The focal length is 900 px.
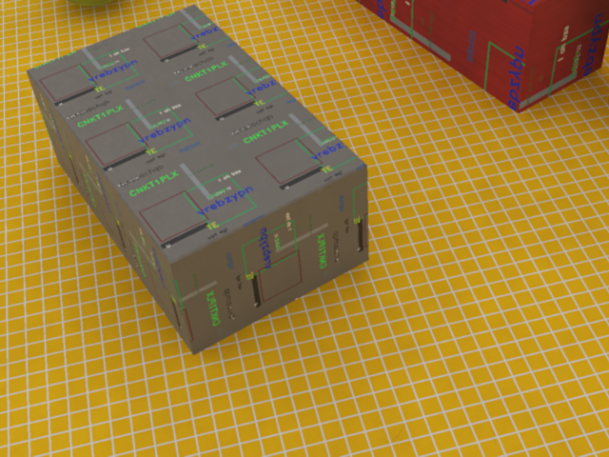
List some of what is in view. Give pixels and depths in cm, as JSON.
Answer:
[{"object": "box", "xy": [205, 172], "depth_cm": 41.6}]

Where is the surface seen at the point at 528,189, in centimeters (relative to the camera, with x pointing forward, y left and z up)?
(49.0, -12.2, 2.1)

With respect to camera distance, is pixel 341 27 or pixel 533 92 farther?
pixel 341 27

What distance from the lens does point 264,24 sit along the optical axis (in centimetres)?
61.4

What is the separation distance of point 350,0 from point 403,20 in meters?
0.057

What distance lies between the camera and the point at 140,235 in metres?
0.409

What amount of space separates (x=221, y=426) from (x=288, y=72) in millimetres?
256

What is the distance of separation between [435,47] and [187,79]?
0.182 metres

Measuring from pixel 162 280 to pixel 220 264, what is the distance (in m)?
0.032

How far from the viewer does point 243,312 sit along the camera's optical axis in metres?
0.429

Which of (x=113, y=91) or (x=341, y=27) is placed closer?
(x=113, y=91)

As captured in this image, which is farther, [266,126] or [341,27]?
[341,27]

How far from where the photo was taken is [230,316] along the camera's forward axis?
42.5 cm

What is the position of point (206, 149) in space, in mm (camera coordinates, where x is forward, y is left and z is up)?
(427, 46, 37)

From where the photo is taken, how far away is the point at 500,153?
20.11 inches

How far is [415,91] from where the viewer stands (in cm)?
55.4

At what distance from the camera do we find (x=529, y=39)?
49.4 cm

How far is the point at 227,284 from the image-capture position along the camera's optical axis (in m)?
0.409
